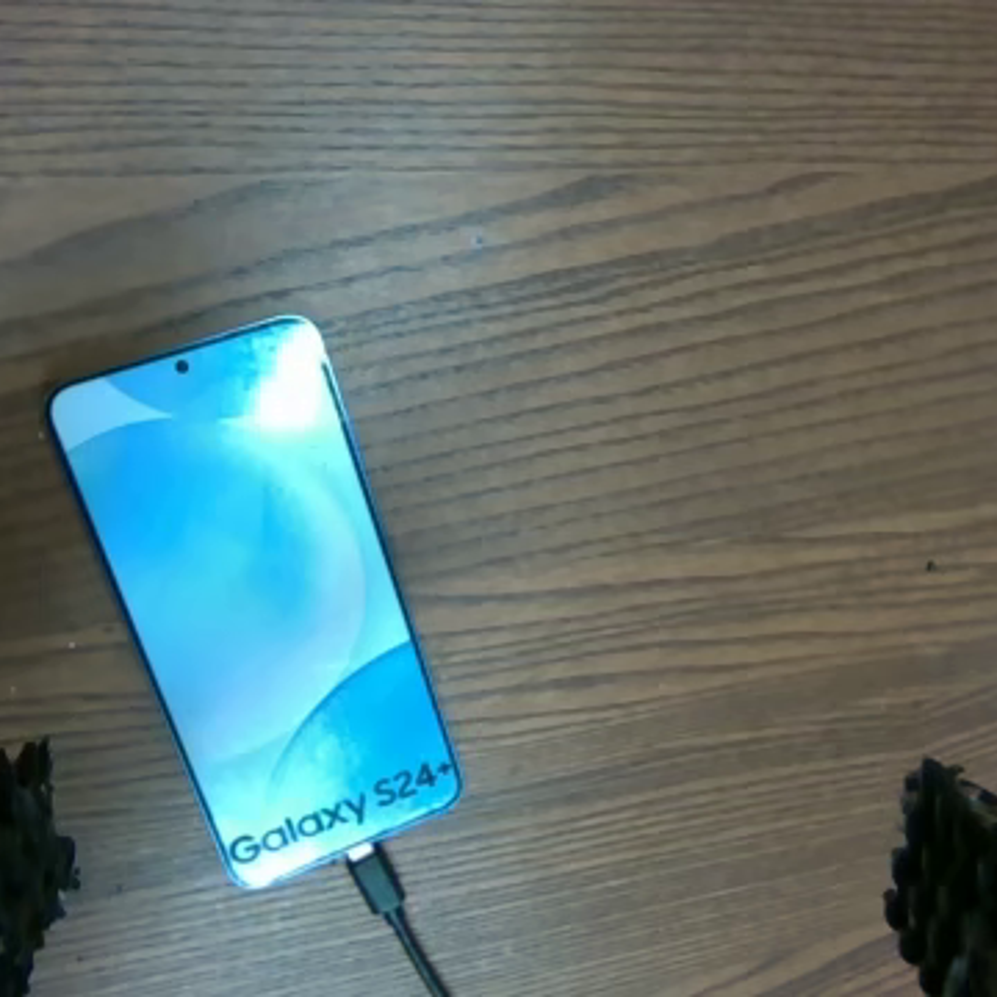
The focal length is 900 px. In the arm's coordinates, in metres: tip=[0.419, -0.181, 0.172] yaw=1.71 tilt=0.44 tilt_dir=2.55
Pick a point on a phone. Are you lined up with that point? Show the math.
Phone: pixel (209, 447)
Where the gripper would land: (303, 542)
Gap right in the picture ≈ -0.025 m
Gap up in the picture ≈ 0.027 m
Picture right, in the arm's axes = (cos(yaw), sin(yaw)) = (cos(1.71), sin(1.71)) = (-0.139, 0.990)
Picture up, in the arm's axes = (-sin(yaw), cos(yaw)) = (-0.990, -0.139)
Move = gap right × picture right + gap up × picture up = -0.025 × (-0.139, 0.990) + 0.027 × (-0.990, -0.139) = (-0.023, -0.029) m
Target = tip + move = (0.419, -0.181) + (-0.023, -0.029) = (0.396, -0.210) m
Length of the move = √((-0.023)² + (-0.029)²) = 0.037 m
Lined up (within 0.02 m)? 0.037 ≥ 0.02, so no
